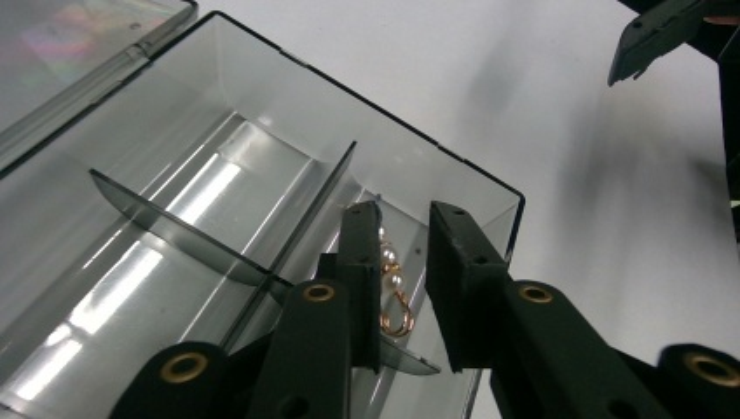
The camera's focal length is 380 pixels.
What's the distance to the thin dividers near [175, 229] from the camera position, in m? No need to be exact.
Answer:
The thin dividers near [175, 229] is at a depth of 0.12 meters.
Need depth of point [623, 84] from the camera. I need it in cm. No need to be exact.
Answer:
Point [623, 84] sits 27 centimeters from the camera.
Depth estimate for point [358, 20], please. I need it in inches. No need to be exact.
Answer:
The estimated depth of point [358, 20] from the camera is 8 inches.
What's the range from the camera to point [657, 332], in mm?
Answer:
Relative to the camera, point [657, 332] sits at a depth of 182 millimeters.
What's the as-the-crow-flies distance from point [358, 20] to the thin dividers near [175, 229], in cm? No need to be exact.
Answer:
The segment joining point [358, 20] and the thin dividers near [175, 229] has a length of 16 centimeters.
